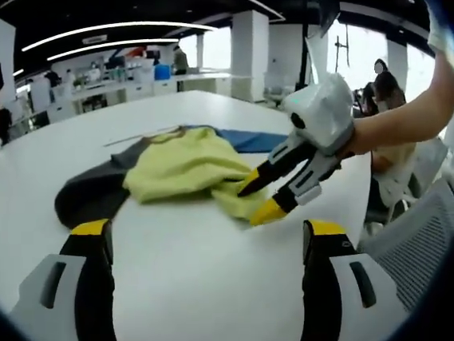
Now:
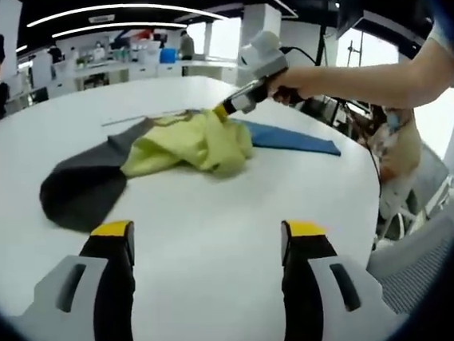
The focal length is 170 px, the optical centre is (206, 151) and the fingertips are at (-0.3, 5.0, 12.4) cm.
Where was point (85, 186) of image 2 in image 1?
[94, 199]
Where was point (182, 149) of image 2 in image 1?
[177, 165]
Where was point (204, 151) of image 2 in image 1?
[199, 164]
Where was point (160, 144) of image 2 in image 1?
[157, 160]
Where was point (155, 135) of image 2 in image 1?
[152, 152]
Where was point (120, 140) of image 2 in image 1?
[122, 159]
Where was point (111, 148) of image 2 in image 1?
[114, 166]
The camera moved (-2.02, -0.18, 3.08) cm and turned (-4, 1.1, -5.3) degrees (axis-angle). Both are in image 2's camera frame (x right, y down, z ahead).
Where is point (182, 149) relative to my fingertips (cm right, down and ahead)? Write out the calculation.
Same point in image 1: (177, 165)
Lens distortion: small
Corrected for the turn = (177, 165) rotated by (4, -1.1, 5.3) degrees = (173, 150)
Disparity in x = 173 - 182 = -9 px, too small to triangulate
Depth by eye ≈ 25.7 cm
Right of the camera = (x - centre x) * depth / focal length = (182 - 206) * 25.7 / 170 = -3.6 cm
Down from the camera = (y - centre y) * depth / focal length = (149 - 151) * 25.7 / 170 = -0.3 cm
From the fingertips = (right, down, depth) - fingertips = (-3.6, -0.3, 25.7) - (-0.3, 5.0, 12.4) = (-3.3, -5.3, 13.3) cm
Between the fingers? no
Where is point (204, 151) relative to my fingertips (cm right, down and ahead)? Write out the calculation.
Same point in image 1: (199, 164)
Lens distortion: small
Corrected for the turn = (199, 164) rotated by (4, -1.1, 5.3) degrees = (195, 151)
Disparity in x = 195 - 204 = -9 px, too small to triangulate
Depth by eye ≈ 25.9 cm
Right of the camera = (x - centre x) * depth / focal length = (204 - 206) * 25.9 / 170 = -0.3 cm
Down from the camera = (y - centre y) * depth / focal length = (151 - 151) * 25.9 / 170 = 0.0 cm
From the fingertips = (right, down, depth) - fingertips = (-0.3, 0.0, 25.9) - (-0.3, 5.0, 12.4) = (0.0, -5.0, 13.5) cm
Between the fingers? no
